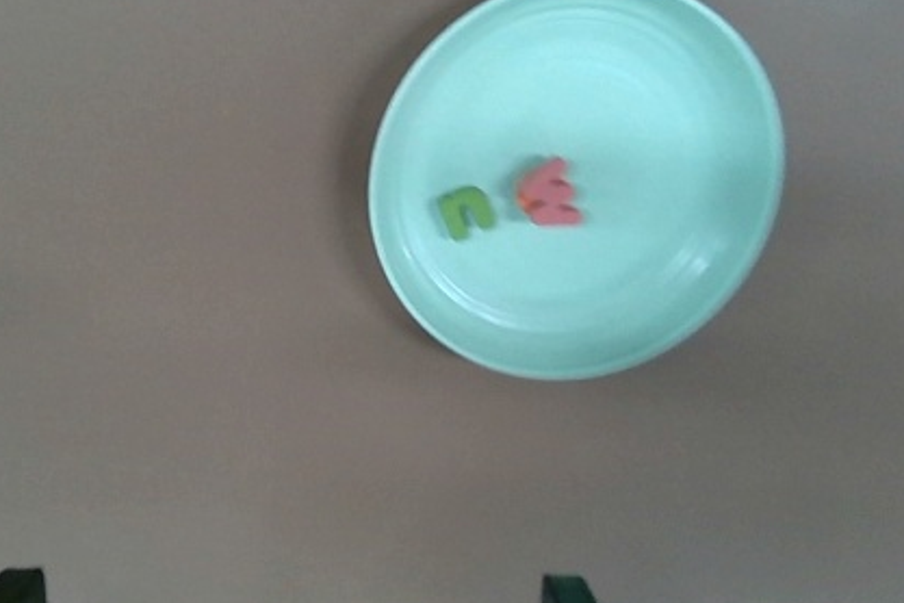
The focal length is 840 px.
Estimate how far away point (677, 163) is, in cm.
41.8
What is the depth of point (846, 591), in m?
0.529
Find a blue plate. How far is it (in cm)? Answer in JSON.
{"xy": [608, 72], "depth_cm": 40.0}
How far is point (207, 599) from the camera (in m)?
0.513
